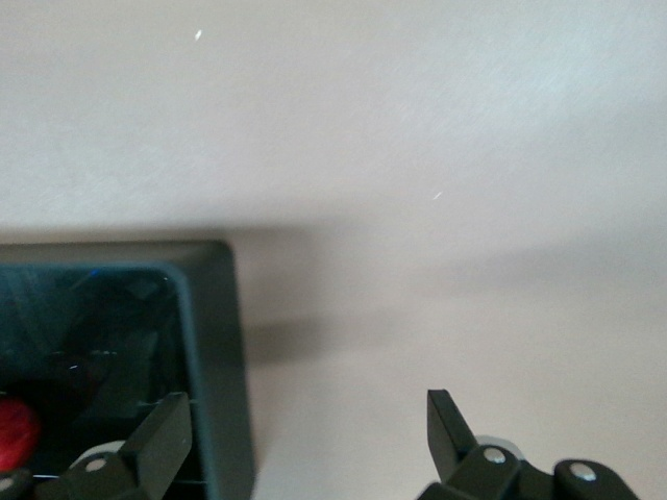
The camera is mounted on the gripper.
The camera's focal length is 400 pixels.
Q1. Find the real distance, not the image one, between the spot at column 204, row 157 and the spot at column 389, row 121. [centimeters]
A1. Around 13.4 cm.

Q2. Under 60 cm from the camera, the spot at column 389, row 121? (Y/N)
A2. Y.

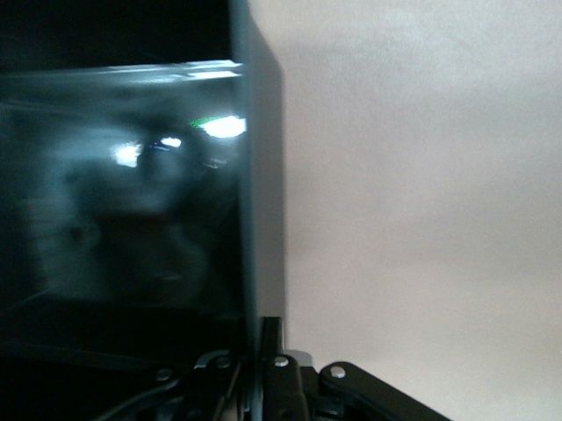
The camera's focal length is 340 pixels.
Q3. Find the real distance, not the image one, between the thin box wall at pixel column 246, row 177 and the spot at column 309, row 170. [centimeters]
A3. Around 10.8 cm.

Q4. Under 7.8 cm from the camera, the thin box wall at pixel column 246, row 177? (Y/N)
A4. N.

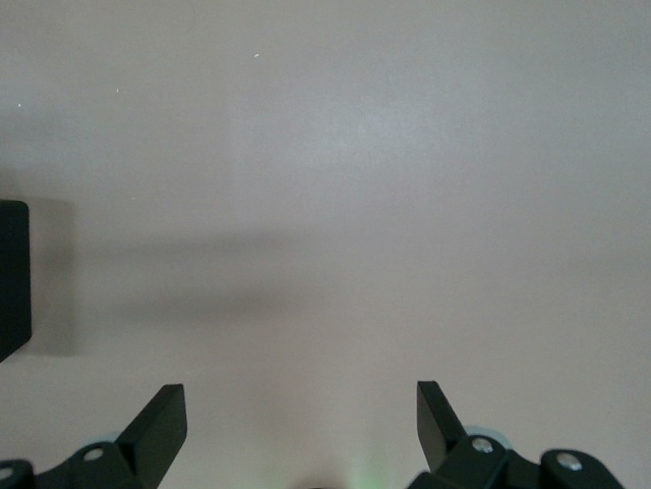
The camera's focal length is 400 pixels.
Q5. Find the real distance, not the image one, between the spot at column 575, row 205 and the box at pixel column 12, row 275. [centimeters]
A5. Around 85.3 cm.

Q6. Under 40 cm from the camera, the spot at column 359, row 384? (Y/N)
A6. N.

